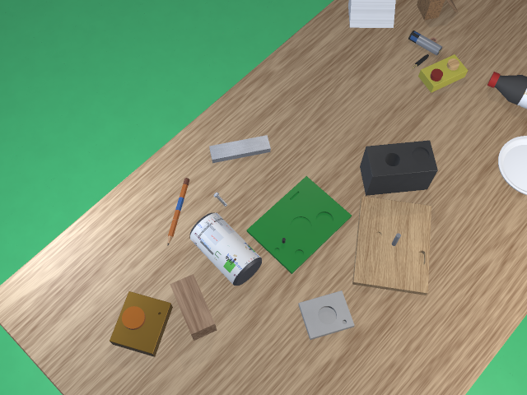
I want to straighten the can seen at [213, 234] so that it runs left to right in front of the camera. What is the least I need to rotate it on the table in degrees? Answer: 47°
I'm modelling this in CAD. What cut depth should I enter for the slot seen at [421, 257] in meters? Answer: 0.010 meters
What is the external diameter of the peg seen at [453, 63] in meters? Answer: 0.023 meters
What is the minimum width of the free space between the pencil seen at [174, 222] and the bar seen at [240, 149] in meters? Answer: 0.056 meters
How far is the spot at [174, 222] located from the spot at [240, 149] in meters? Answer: 0.190 meters
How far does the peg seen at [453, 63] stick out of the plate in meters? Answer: 0.009 meters
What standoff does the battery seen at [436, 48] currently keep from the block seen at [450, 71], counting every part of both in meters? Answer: 0.023 meters
